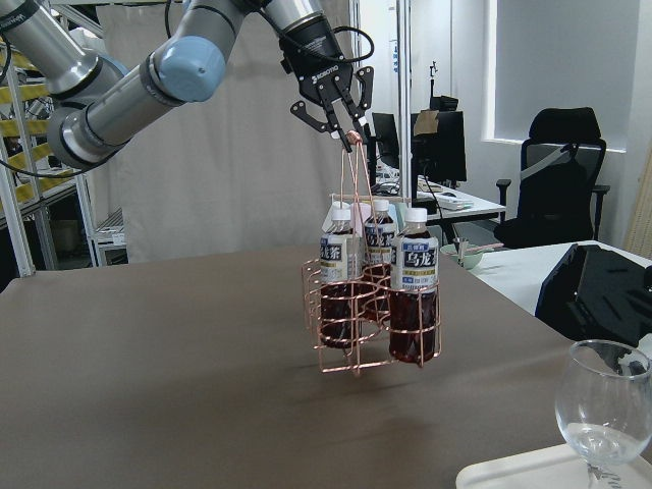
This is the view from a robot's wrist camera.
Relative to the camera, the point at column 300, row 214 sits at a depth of 2076 millimetres.
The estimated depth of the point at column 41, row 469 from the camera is 603 millimetres.
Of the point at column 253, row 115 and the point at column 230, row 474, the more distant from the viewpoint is the point at column 253, row 115.
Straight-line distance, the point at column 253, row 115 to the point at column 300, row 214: 460 millimetres.
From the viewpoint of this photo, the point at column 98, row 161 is 850 millimetres away.
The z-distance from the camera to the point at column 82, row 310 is 1108 millimetres.
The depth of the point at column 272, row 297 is 1108 millimetres.
